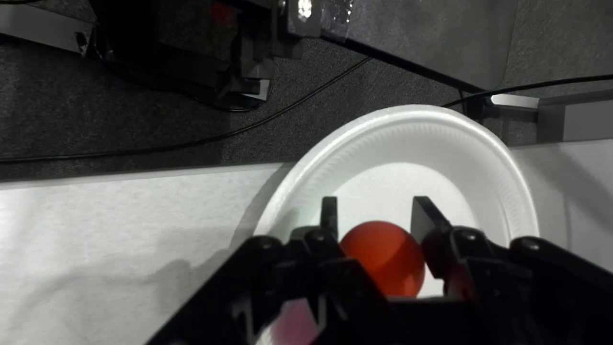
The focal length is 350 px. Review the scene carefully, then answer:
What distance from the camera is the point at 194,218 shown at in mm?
196

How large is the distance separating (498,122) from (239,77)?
3.614 feet

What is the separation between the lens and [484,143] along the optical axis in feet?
0.76

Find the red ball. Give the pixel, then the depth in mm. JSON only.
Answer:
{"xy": [384, 259], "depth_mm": 148}

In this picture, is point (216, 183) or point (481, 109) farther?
point (481, 109)

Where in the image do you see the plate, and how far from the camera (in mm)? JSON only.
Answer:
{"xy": [397, 138], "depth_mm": 216}

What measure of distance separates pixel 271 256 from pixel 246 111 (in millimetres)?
915

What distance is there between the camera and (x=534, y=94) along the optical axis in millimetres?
1206

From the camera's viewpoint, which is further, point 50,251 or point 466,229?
point 50,251

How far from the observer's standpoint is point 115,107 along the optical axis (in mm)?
875

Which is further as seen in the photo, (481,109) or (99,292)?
(481,109)

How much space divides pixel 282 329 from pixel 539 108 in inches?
48.90

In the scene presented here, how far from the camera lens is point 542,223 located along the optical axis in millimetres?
297

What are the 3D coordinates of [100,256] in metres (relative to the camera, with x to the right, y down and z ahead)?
(-0.106, 0.042, 0.179)

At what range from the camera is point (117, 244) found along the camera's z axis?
182mm

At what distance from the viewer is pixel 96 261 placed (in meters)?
0.18

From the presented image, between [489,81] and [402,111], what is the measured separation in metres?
0.10

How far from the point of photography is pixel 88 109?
85.5 cm

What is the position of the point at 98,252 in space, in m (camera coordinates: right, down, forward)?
(-0.106, 0.040, 0.179)
